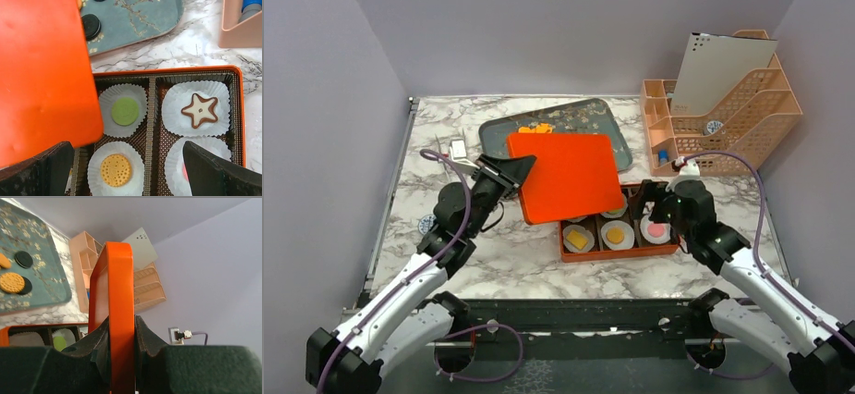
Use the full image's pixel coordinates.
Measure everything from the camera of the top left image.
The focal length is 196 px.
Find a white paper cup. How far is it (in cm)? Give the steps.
Pixel: (109, 127)
Opposite edges: (123, 83), (123, 137)
Span in pixels = 137 − 83 = 54 px
Physical span ≈ 8.0 cm
Distance from the camera = focal length × physical span ÷ span in pixels = 196 × 8.0 ÷ 54 = 29.0 cm
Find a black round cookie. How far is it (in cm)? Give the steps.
Pixel: (90, 25)
Opposite edges: (89, 14), (94, 38)
Span in pixels = √((94 − 89)² + (38 − 14)²) = 25 px
Physical span ≈ 4.5 cm
Distance from the camera = focal length × physical span ÷ span in pixels = 196 × 4.5 ÷ 25 = 35.3 cm
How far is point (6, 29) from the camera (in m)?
0.159
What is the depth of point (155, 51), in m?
0.321
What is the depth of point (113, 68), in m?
0.339
